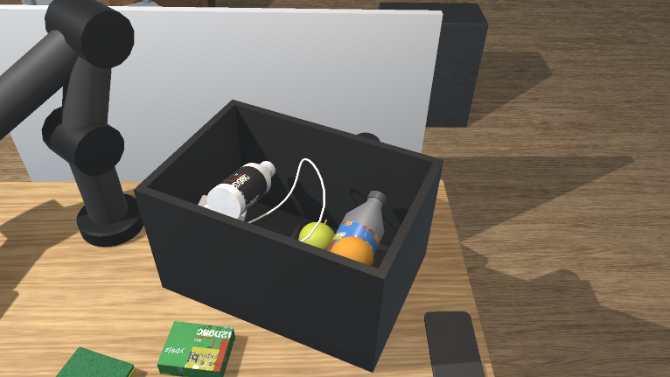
Give me the depth of the bottle located at (241,189).

Looks like 34.0 inches.

distance camera the phone located at (455,359)

Around 33.4 inches.

Give the depth of the box located at (197,351) relative to the camera.

Its depth is about 32.6 inches.

Report the depth value at the spot at pixel (45,2).

Close to 75.3 inches.

